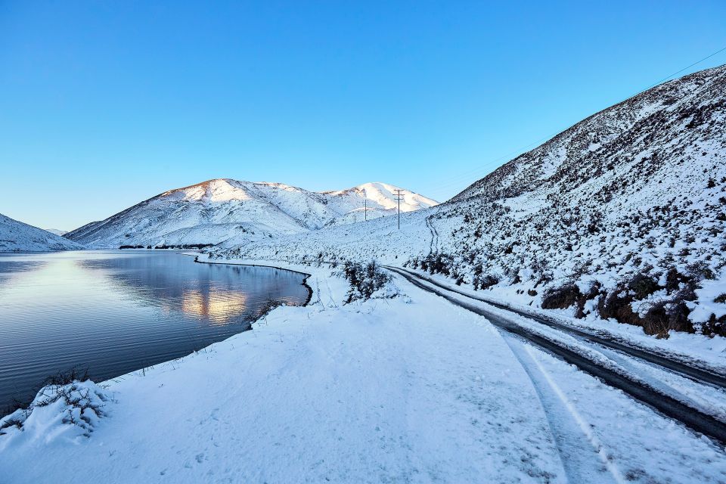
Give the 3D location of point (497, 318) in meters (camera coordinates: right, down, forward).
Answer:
(5.15, 2.93, 12.43)

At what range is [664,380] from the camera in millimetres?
6434

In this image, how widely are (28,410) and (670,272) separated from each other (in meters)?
18.0

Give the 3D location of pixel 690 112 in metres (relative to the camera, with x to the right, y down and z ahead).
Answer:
(35.27, -13.98, 35.12)

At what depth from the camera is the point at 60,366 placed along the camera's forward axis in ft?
41.7

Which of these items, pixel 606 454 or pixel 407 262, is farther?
pixel 407 262

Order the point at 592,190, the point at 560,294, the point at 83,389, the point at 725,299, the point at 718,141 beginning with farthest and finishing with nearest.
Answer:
the point at 592,190 > the point at 718,141 > the point at 560,294 > the point at 725,299 > the point at 83,389

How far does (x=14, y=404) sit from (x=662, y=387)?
51.5ft

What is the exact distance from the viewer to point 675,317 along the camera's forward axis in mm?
9656

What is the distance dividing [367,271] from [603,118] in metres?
63.5

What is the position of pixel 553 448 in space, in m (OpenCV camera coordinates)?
(2.47, 2.68, 4.23)

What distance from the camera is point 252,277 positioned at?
1735 inches

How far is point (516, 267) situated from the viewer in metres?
20.4

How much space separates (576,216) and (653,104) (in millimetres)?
46217

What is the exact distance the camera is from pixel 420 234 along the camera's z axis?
182 ft

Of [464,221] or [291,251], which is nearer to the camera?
[464,221]

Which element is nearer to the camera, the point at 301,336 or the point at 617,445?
the point at 617,445

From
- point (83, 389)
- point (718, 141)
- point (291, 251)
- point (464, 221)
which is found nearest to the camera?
point (83, 389)

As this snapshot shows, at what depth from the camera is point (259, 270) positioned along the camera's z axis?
54.7 meters

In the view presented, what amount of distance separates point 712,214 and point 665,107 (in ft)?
157

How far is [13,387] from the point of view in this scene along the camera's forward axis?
10.8 m

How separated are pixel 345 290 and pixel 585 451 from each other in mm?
24599

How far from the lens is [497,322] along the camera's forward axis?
1180 cm
